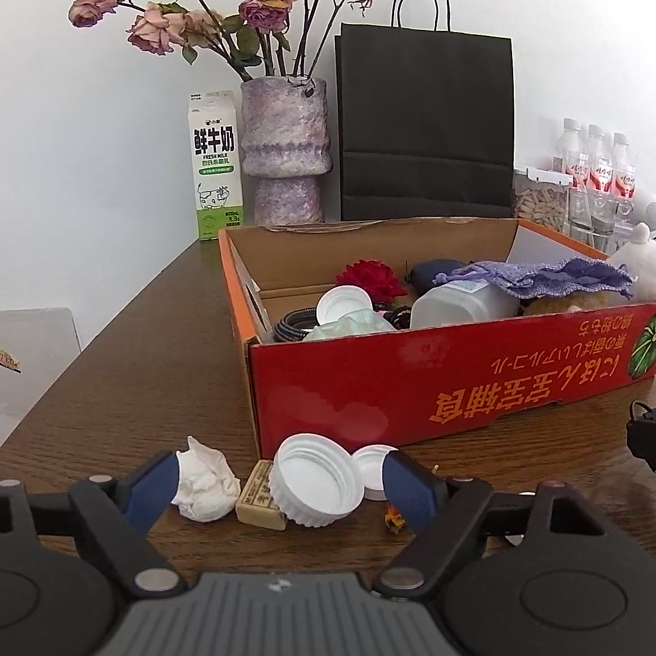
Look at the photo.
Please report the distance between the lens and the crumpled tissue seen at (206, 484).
0.174 metres
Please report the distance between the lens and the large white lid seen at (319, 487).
0.163 metres
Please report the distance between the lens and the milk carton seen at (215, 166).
0.575 metres
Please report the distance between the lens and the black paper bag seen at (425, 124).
0.500 metres
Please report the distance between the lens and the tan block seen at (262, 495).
0.174 metres
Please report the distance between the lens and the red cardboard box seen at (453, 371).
0.187 metres
